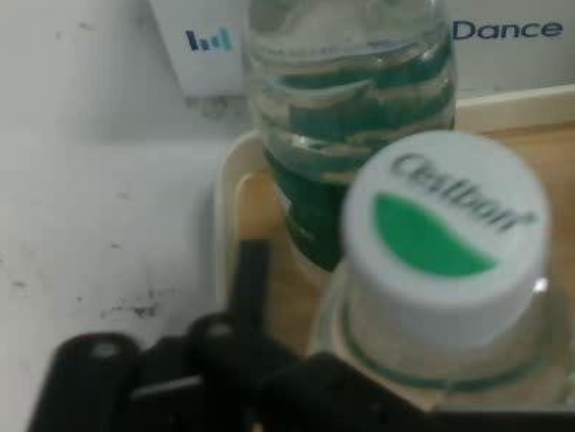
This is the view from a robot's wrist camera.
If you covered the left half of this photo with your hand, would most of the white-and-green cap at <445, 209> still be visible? yes
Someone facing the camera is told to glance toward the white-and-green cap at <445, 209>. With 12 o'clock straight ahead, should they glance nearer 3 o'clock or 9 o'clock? 9 o'clock
